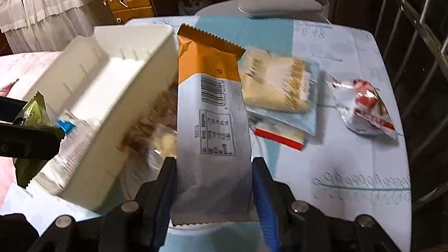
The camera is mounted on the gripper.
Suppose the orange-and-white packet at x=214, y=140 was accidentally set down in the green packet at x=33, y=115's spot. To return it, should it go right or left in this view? right
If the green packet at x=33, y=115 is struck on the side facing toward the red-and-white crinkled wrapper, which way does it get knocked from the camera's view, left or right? left
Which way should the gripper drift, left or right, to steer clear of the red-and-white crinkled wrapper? left
